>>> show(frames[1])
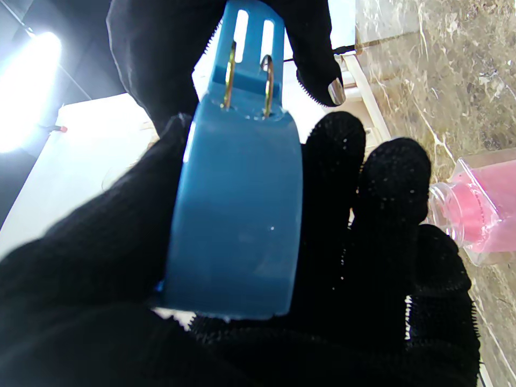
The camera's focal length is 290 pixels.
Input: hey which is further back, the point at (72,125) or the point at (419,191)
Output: the point at (72,125)
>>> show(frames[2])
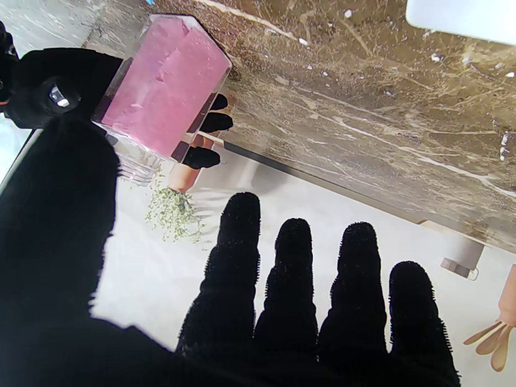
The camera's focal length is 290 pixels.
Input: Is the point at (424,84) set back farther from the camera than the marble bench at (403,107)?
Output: nope
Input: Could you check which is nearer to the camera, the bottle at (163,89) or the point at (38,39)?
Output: the bottle at (163,89)
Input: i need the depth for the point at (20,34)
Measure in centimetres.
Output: 53.4 centimeters
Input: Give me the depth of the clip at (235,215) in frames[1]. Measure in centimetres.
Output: 7.3 centimeters
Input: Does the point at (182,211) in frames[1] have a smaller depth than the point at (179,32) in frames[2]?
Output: yep
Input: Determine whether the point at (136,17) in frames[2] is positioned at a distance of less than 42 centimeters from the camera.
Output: yep
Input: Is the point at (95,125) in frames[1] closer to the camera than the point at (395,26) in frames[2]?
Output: nope
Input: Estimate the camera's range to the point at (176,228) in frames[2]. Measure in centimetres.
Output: 75.8 centimeters
